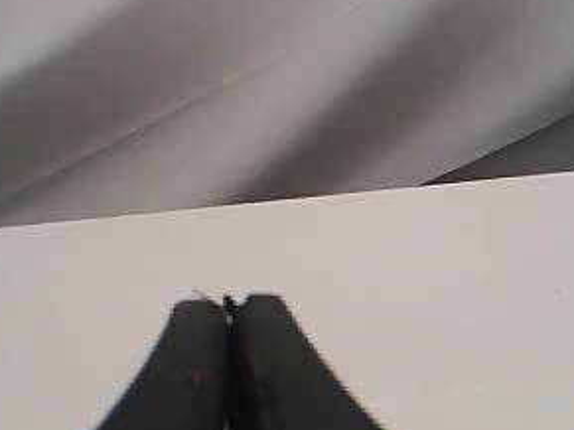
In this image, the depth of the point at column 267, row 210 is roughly six hundred eighty-five millimetres.
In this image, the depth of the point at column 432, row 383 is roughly four hundred seventy-five millimetres.
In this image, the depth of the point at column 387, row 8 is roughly seven hundred forty-one millimetres.
